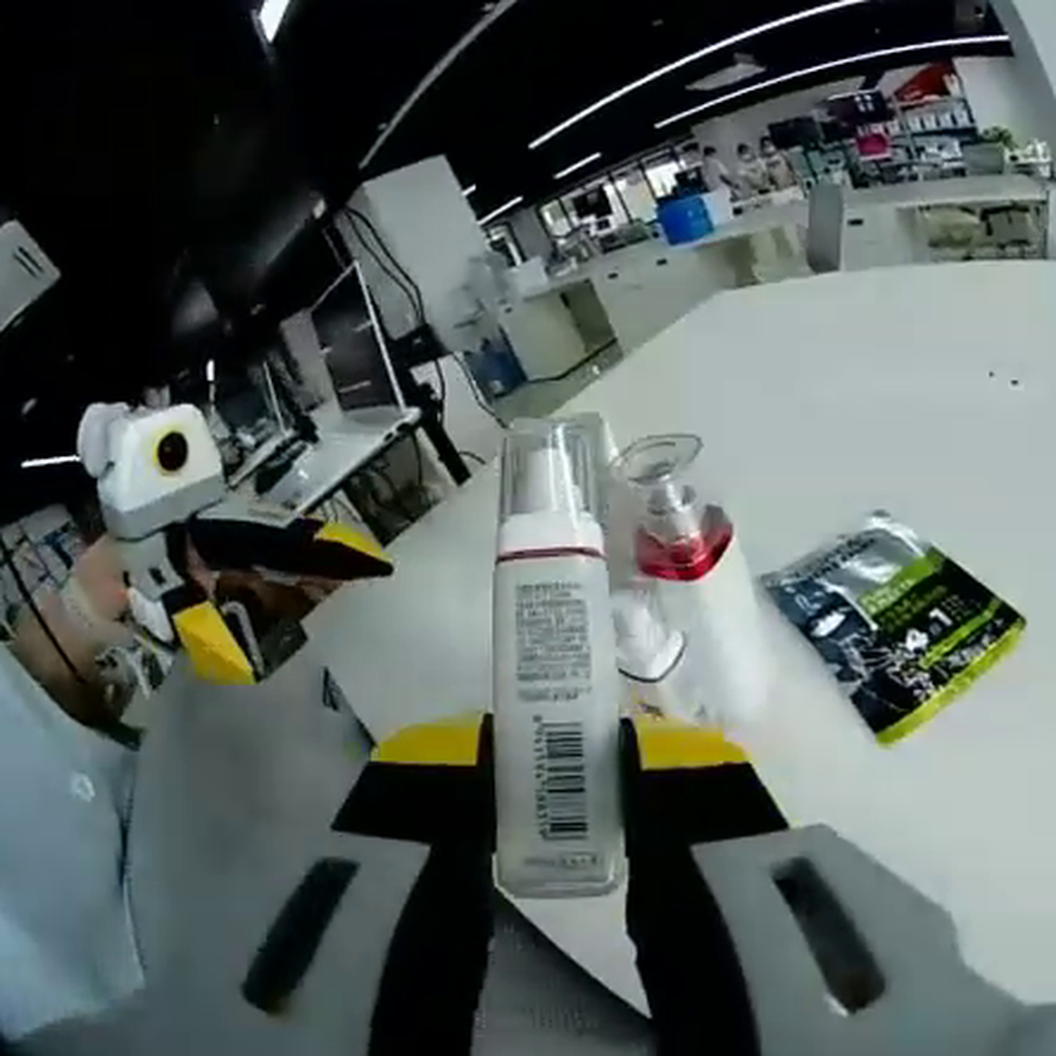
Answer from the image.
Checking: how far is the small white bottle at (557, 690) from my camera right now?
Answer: Around 4.1 inches.
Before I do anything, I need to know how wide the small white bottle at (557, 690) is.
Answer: Around 1.1 inches.
